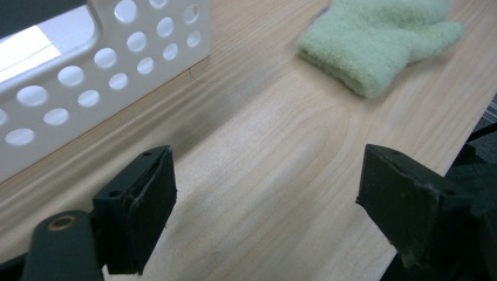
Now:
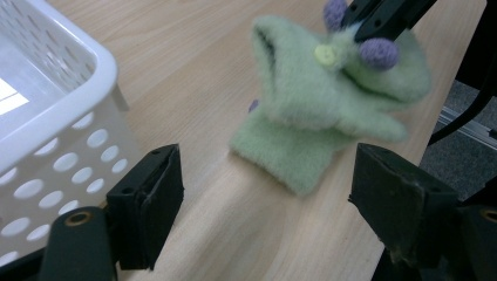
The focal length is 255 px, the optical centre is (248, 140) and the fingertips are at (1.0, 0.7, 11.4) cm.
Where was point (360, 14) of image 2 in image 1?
out of view
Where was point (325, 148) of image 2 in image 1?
[401, 51]
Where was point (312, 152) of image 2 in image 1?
[387, 54]
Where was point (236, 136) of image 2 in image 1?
[307, 34]
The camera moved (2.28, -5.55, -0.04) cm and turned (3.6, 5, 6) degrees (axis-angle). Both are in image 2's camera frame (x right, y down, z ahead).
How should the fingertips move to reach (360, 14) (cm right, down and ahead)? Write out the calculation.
Match in image 1: out of view, so can't triangulate
Depth: about 12.2 cm
Right of the camera = (x - centre x) * depth / focal length = (360 - 248) * 12.2 / 255 = 5.4 cm
Down from the camera = (y - centre y) * depth / focal length = (14 - 140) * 12.2 / 255 = -6.0 cm
Offset = (right, down, depth) - fingertips = (5.4, -6.0, 12.2) - (1.0, 0.7, 11.4) = (4.4, -6.7, 0.8) cm
Would the fingertips close on that exact spot? no
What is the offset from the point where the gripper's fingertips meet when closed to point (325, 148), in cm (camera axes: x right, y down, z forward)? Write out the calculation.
Match in image 1: (401, 51)
Lens distortion: small
Corrected for the turn = (401, 51) rotated by (-3.6, -5, -6) degrees = (361, 59)
Parallax in y = 59 - 148 = -89 px
Pixels from centre = 59 - 140 = -81 px
Depth = (focal length * move down - pixels from centre * move ahead) / parallax = (255 * (-5.55) - (-81) * (-0.04)) / (-89) = (-1415.25 - 3.24) / (-89) = -1418.49 / (-89) = 15.9 cm
Right of the camera = (x - centre x) * depth / focal length = (325 - 248) * 15.9 / 255 = 4.8 cm
Down from the camera = (y - centre y) * depth / focal length = (148 - 140) * 15.9 / 255 = 0.5 cm
Offset = (right, down, depth) - fingertips = (4.8, 0.5, 15.9) - (1.0, 0.7, 11.4) = (3.8, -0.2, 4.5) cm
Would the fingertips close on that exact spot? no
